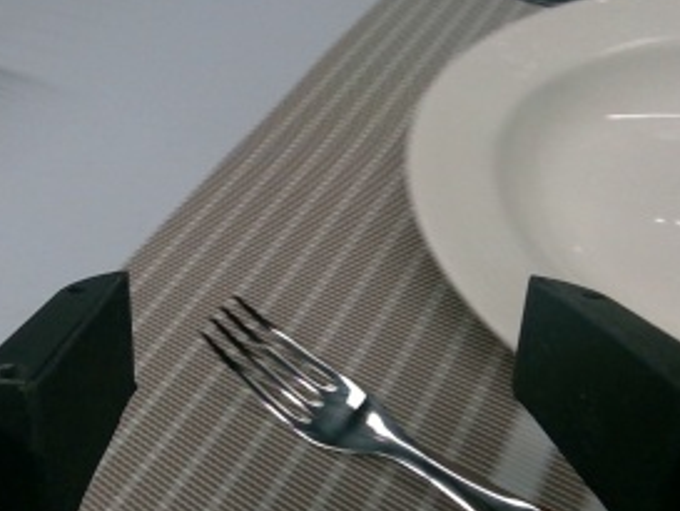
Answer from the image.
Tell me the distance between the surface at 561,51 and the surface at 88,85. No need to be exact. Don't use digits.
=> twenty-four centimetres
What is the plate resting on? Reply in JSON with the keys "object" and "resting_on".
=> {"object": "plate", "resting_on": "striped placemat"}
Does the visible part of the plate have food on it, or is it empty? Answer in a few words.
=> It looks empty
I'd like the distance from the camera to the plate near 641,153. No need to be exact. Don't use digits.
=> twenty-three centimetres
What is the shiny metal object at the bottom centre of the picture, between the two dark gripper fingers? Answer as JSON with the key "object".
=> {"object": "fork"}
